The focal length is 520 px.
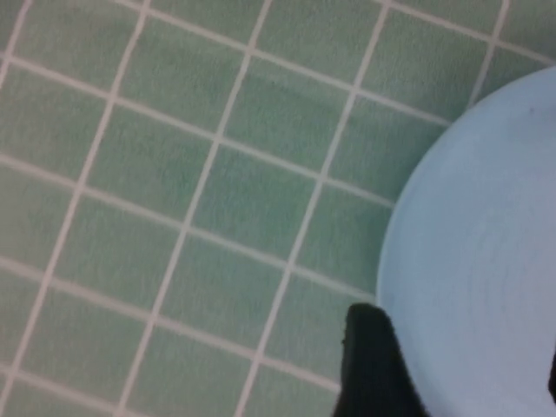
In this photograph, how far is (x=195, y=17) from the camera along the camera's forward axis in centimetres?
22.2

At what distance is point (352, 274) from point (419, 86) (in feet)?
0.266

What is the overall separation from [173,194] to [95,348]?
0.072 metres

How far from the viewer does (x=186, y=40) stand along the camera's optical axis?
22.2cm

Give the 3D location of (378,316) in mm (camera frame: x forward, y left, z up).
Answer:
(103, -21, -20)

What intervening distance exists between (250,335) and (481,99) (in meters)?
0.133

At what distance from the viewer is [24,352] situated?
222mm

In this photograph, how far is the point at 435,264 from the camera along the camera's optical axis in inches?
8.33

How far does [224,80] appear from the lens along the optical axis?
0.220 metres

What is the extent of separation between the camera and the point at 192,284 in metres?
0.218

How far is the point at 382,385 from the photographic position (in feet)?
0.257

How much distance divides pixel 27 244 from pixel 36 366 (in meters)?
0.051

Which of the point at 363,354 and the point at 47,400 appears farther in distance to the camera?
the point at 47,400

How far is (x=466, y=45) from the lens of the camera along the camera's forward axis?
214 mm

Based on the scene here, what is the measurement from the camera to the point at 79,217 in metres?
0.222

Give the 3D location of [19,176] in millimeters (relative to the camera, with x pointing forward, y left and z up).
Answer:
(225, 107, 16)

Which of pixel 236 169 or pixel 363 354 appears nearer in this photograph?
pixel 363 354

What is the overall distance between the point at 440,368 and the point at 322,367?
0.046 m

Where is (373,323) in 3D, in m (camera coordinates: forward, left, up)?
(0.100, -0.019, -0.021)

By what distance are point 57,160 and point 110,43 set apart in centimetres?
5.4
